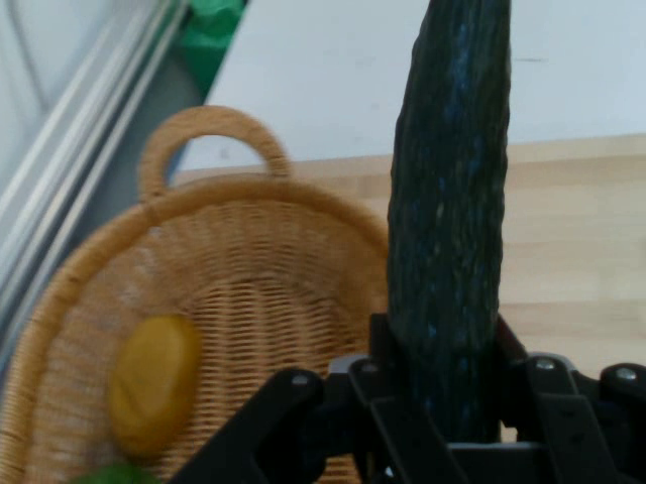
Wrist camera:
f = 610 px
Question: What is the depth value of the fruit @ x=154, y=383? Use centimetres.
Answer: 37.4 centimetres

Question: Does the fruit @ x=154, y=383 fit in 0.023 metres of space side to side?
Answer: no

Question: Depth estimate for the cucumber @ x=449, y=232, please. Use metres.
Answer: 0.150 metres

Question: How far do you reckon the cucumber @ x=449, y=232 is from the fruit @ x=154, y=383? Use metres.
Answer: 0.276 metres

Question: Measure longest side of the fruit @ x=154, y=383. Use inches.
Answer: 3.5 inches

